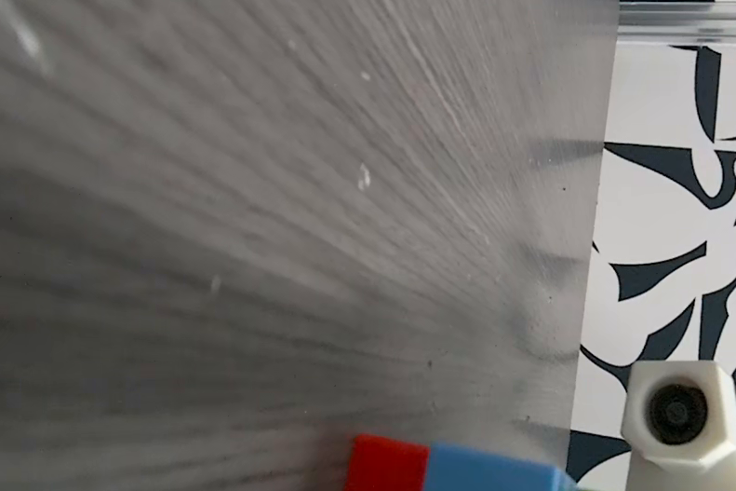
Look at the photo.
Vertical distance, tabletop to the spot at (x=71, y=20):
0.0 centimeters
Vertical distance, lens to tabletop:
4.2 centimeters
